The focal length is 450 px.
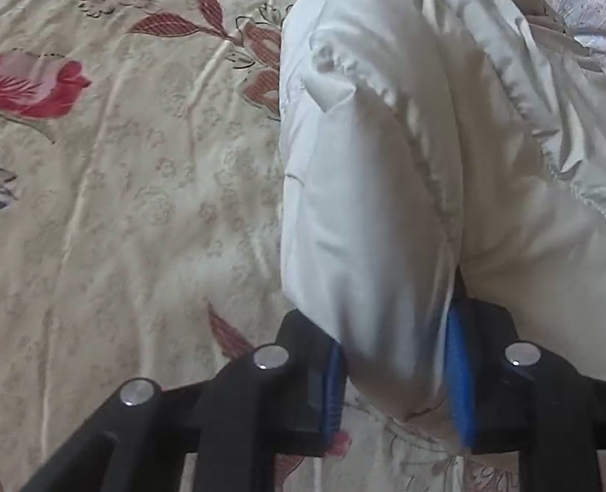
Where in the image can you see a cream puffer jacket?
[473,153]

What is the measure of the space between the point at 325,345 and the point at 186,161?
103 millimetres

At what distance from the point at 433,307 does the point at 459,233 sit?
2.3cm

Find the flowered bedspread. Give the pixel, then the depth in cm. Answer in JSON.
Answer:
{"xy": [72, 124], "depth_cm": 14.8}

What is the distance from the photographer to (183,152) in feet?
0.552

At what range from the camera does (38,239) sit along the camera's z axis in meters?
0.134

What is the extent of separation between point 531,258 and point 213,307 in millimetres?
111

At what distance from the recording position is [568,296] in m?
0.133

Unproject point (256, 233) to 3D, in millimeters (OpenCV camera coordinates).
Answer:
(-18, -5, 175)

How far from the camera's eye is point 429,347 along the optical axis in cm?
10.2

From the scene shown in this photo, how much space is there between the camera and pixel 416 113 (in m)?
0.110

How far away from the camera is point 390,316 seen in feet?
0.328

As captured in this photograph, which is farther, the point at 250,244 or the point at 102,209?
the point at 250,244

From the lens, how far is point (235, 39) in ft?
0.629

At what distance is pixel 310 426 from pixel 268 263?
10.0 centimetres

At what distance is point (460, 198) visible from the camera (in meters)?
0.115

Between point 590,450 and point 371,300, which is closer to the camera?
point 590,450

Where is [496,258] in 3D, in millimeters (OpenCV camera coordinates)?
(59, 5, 129)

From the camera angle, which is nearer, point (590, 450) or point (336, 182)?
point (590, 450)
